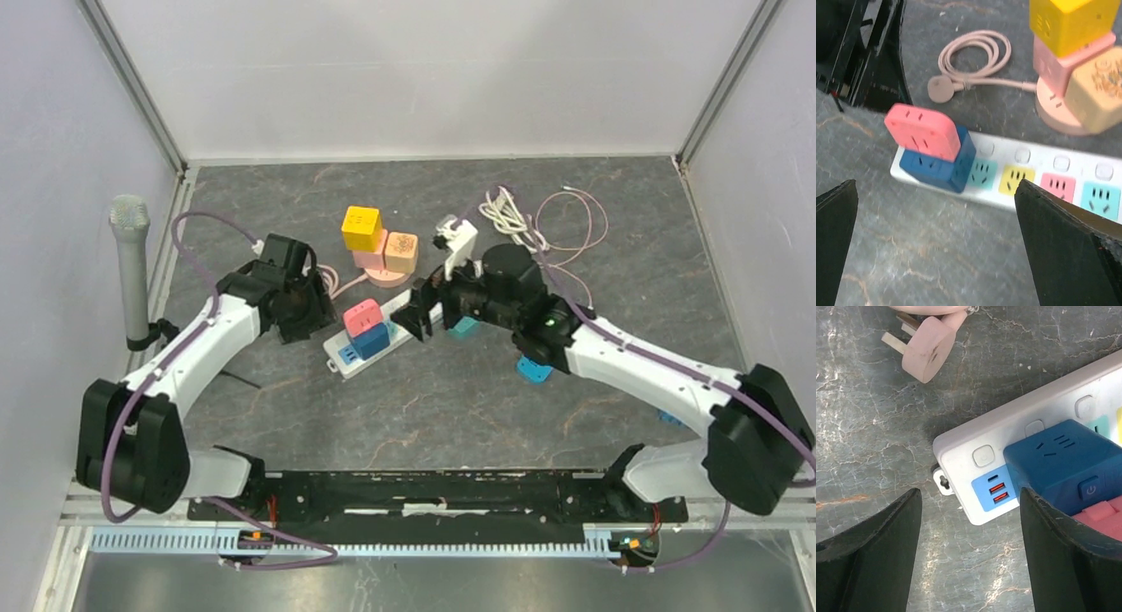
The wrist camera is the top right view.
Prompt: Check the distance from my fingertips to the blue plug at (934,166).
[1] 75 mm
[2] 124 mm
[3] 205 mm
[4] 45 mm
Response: [2]

